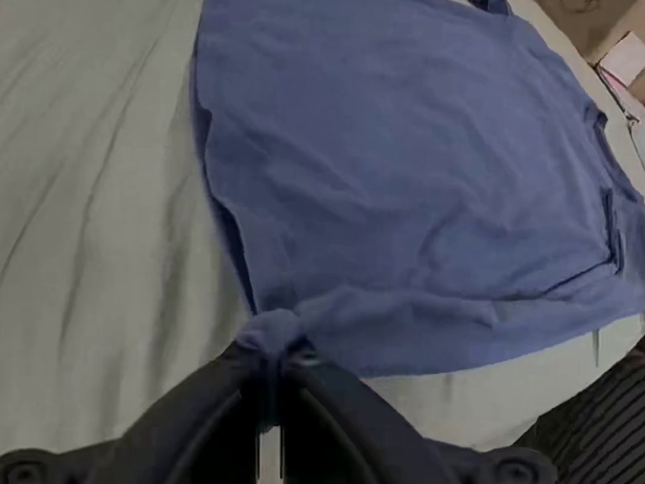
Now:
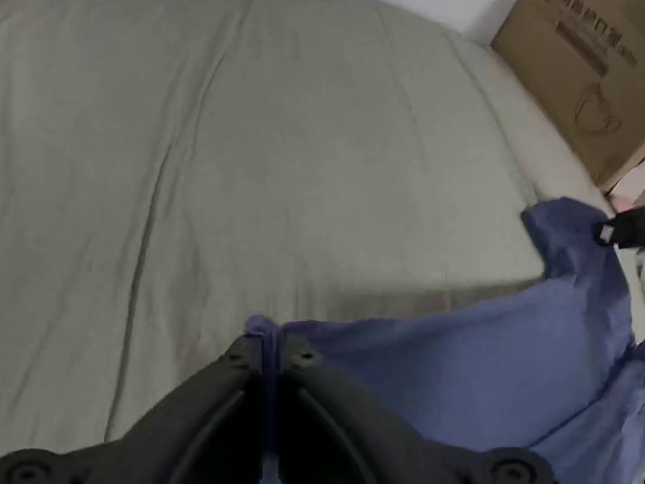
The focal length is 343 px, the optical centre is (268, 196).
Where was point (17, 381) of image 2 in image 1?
[86, 44]
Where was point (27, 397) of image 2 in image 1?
[92, 50]
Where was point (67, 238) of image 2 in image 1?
out of view
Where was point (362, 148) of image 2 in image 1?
out of view
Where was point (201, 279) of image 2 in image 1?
[223, 0]
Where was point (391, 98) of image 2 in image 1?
out of view
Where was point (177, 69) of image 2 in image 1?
out of view
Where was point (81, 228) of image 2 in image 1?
out of view
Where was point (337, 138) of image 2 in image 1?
out of view
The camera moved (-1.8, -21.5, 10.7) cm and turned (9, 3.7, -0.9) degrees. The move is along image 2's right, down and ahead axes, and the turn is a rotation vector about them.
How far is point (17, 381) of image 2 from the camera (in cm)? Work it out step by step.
Match in image 1: (86, 44)
Lens distortion: too large to triangulate
Depth by eye ≈ 16.0 cm
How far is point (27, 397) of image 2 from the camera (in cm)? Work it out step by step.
Match in image 1: (92, 50)
Lens distortion: too large to triangulate
Depth by eye ≈ 15.7 cm
